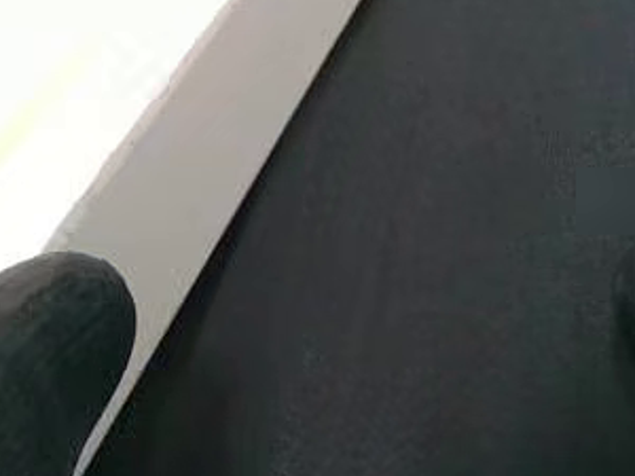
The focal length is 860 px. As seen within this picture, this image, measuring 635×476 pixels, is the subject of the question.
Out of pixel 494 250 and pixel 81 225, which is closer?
pixel 81 225

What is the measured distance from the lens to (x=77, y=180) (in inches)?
3.89

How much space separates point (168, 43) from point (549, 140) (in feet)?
0.237

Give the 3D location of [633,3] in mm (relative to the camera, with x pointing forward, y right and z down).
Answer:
(170, 64, -48)

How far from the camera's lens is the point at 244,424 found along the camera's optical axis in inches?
4.87

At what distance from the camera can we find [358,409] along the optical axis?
12.3 centimetres

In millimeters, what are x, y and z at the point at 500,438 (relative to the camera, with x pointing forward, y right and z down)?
(115, 24, 27)

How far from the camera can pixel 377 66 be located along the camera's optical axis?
0.555ft

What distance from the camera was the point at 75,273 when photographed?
8.7 cm

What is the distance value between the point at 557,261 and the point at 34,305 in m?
0.083

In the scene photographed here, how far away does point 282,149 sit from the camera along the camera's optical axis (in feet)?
0.516

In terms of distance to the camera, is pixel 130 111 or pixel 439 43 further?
pixel 439 43

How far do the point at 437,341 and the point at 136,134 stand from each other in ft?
0.179

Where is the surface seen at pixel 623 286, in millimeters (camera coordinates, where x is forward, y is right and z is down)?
(101, 36, 6)

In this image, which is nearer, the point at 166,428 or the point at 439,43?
the point at 166,428

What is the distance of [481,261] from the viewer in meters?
0.136

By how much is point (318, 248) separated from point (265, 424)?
32 millimetres

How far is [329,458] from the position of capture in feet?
0.389

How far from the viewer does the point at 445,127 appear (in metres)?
0.156

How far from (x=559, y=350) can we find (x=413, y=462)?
0.026 metres
